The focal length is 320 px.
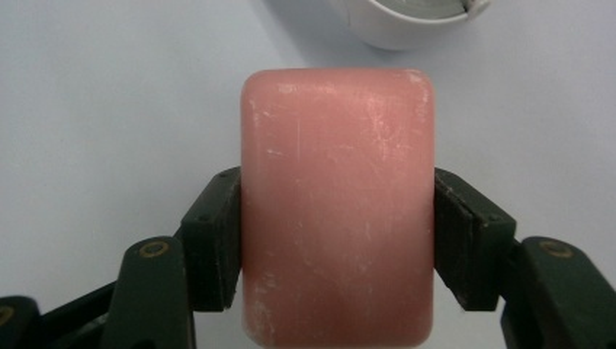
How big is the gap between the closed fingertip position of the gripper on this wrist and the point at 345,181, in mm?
40

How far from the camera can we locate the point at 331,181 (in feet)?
0.24

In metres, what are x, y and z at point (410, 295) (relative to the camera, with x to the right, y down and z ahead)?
(0.025, 0.028, 0.074)

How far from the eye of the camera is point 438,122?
0.16 metres

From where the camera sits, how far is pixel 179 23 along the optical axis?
0.17 meters

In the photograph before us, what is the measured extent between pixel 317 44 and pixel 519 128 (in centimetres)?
11.2

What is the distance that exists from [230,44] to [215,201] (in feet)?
0.40

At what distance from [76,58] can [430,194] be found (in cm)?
19.2

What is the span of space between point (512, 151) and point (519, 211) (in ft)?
0.10

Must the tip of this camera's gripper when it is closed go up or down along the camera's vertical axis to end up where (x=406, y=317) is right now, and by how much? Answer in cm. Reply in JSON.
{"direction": "down", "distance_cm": 2.5}

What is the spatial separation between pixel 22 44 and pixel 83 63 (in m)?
0.04

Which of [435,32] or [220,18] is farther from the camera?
[220,18]

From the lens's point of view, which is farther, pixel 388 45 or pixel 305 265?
pixel 388 45

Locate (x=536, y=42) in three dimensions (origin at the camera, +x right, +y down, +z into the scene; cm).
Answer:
(12.0, -6.9, 16.3)

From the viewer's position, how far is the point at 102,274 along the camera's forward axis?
15.6 cm

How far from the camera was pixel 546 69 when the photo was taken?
0.16 meters

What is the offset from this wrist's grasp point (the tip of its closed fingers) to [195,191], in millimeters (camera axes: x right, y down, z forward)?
(-65, 0, 47)

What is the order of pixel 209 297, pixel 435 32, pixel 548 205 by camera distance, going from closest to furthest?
1. pixel 209 297
2. pixel 435 32
3. pixel 548 205

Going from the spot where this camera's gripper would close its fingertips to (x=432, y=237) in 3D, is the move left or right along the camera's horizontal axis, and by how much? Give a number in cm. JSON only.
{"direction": "right", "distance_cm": 2.2}

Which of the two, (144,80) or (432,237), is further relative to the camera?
(144,80)

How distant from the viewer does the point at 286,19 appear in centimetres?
16.7

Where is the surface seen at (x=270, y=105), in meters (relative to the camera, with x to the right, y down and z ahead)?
(-0.008, -0.016, 0.073)

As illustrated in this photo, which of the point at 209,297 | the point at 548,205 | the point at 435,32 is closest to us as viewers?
the point at 209,297

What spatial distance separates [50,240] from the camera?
0.519 feet

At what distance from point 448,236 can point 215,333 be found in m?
0.13

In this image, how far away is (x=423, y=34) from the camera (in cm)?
12.5

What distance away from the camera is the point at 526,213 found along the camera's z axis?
0.15m
